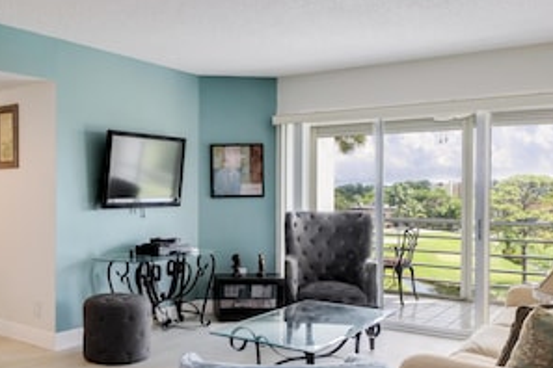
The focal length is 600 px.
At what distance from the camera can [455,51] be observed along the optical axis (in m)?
5.35

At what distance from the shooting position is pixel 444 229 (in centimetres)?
606

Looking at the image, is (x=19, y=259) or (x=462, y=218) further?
(x=462, y=218)

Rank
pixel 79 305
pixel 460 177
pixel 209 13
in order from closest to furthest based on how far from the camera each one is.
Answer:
pixel 209 13 → pixel 79 305 → pixel 460 177

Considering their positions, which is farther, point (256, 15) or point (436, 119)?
point (436, 119)

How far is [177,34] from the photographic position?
454cm

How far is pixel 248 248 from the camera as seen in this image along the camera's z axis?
6.30 m

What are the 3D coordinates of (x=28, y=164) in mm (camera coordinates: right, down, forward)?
(-2069, -164, 4757)

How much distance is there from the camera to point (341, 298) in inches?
196

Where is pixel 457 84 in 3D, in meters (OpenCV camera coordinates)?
(1.54, -0.86, 5.51)

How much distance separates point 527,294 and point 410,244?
242cm

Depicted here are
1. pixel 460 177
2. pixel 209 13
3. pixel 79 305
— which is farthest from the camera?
pixel 460 177

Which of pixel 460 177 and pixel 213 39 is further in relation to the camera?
pixel 460 177

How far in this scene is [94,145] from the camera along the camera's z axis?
4949 mm

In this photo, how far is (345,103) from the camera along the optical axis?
5982mm

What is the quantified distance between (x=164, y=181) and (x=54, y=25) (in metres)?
1.90

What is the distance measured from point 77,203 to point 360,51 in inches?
107

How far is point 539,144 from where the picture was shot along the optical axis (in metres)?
5.43

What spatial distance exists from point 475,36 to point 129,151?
9.65ft

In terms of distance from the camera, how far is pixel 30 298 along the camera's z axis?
472 centimetres

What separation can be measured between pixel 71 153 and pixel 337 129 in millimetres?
2723

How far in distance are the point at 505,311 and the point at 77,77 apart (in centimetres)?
360

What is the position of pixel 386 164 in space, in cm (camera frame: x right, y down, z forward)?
(103, -18, 599)
